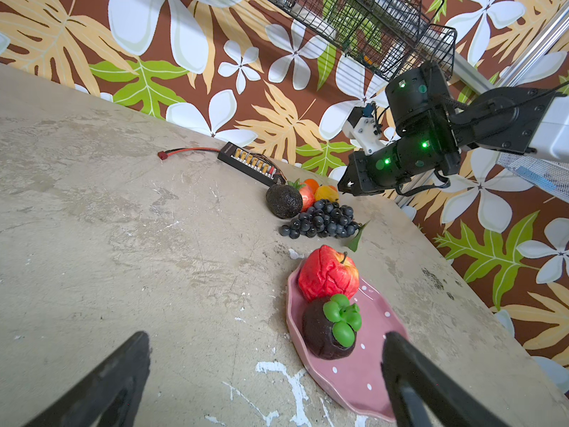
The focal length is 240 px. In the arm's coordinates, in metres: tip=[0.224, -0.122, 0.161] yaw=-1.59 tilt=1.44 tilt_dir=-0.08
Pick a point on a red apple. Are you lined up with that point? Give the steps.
Red apple: at (328, 276)
Spot straight below the gripper: below the image
Offset right in the image ≈ 0.125 m
Offset up in the image ≈ 0.146 m
Image right, in the arm's axes = (cos(yaw), sin(yaw)) = (cos(-1.59), sin(-1.59)) = (-0.019, -1.000)
Image up, in the arm's axes = (-sin(yaw), cos(yaw)) = (1.000, -0.019)
Move = offset right × image right + offset up × image up = 0.125 × (-0.019, -1.000) + 0.146 × (1.000, -0.019) = (0.144, -0.128) m
Goal = tip + move = (0.224, -0.122) + (0.144, -0.128) = (0.368, -0.250) m
Length of the move = √(0.144² + (-0.128)²) = 0.193 m
Lined up (within 0.02 m)? 0.193 ≥ 0.02, so no
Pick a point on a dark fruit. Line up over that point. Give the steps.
Dark fruit: at (283, 196)
Spot straight below the gripper: below the image
Offset right in the image ≈ 0.083 m
Offset up in the image ≈ 0.313 m
Image right, in the arm's axes = (cos(yaw), sin(yaw)) = (cos(-1.59), sin(-1.59)) = (-0.019, -1.000)
Image up, in the arm's axes = (-sin(yaw), cos(yaw)) = (1.000, -0.019)
Move = offset right × image right + offset up × image up = 0.083 × (-0.019, -1.000) + 0.313 × (1.000, -0.019) = (0.311, -0.089) m
Goal = tip + move = (0.224, -0.122) + (0.311, -0.089) = (0.535, -0.211) m
Length of the move = √(0.311² + (-0.089)²) = 0.323 m
Already lined up (within 0.02 m)? 0.323 ≥ 0.02, so no
